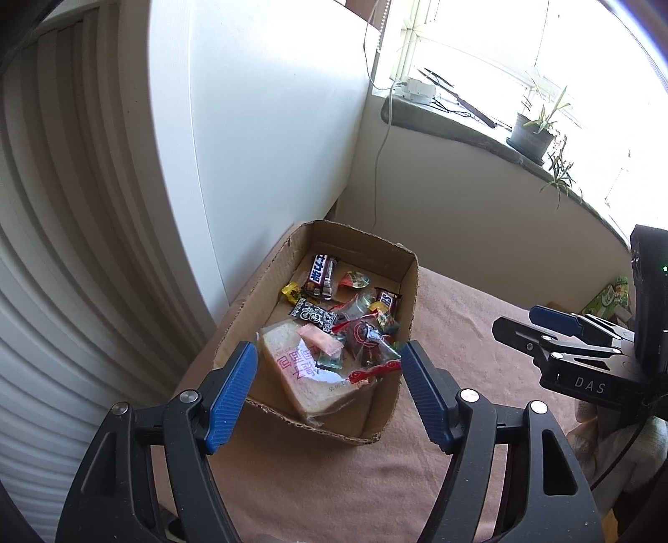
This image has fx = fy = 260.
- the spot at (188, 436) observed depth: 2in
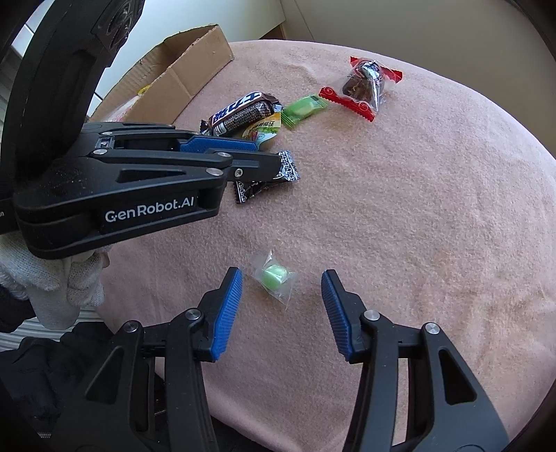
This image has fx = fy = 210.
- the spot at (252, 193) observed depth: 6in
